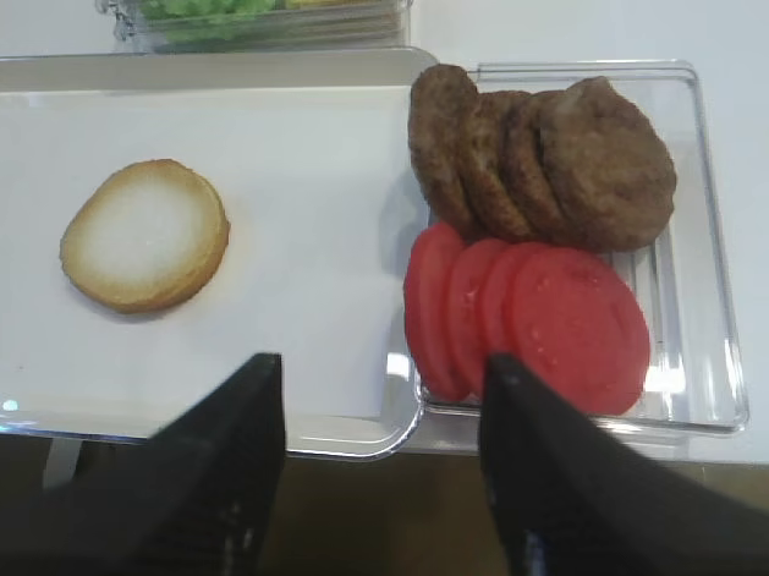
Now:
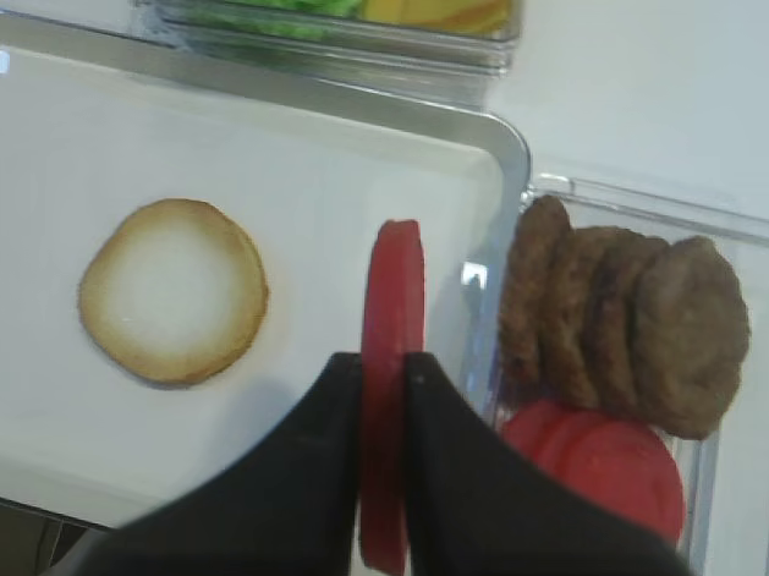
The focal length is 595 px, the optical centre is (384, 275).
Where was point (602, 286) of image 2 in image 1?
[506, 120]
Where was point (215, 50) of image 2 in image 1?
[171, 49]
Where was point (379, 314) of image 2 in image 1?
moved
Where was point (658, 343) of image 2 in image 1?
[562, 146]
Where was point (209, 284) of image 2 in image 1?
[173, 219]
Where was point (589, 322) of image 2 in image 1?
[500, 150]
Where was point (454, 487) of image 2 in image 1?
on the gripper
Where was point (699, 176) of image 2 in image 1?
[603, 69]
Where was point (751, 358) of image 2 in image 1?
[688, 199]
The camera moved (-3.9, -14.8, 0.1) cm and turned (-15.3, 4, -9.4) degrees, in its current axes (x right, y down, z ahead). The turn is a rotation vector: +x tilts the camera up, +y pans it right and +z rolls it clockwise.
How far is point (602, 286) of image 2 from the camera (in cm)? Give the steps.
Same point in image 1: (506, 120)
Lens distortion: small
Without the rotation = (506, 120) rotated by (15.3, -4, 9.4) degrees = (514, -41)
Parallax in y = -41 - 286 = -327 px
Pixels from centre = -41 - 275 = -316 px
Depth = (focal length · move down - pixels from centre · move ahead) / parallax = (595 · (-14.8) - (-316) · 0.1) / (-327) = (-8806 - (-31.6)) / (-327) = -8774.4 / (-327) = 26.8 cm
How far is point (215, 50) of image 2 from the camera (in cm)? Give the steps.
Same point in image 1: (171, 49)
Lens distortion: small
Without the rotation = (171, 49) rotated by (15.3, -4, 9.4) degrees = (145, -214)
Parallax in y = -214 - 50 = -264 px
Pixels from centre = -214 - 275 = -489 px
Depth = (focal length · move down - pixels from centre · move ahead) / parallax = (595 · (-14.8) - (-489) · 0.1) / (-264) = (-8806 - (-48.9)) / (-264) = -8757.1 / (-264) = 33.2 cm
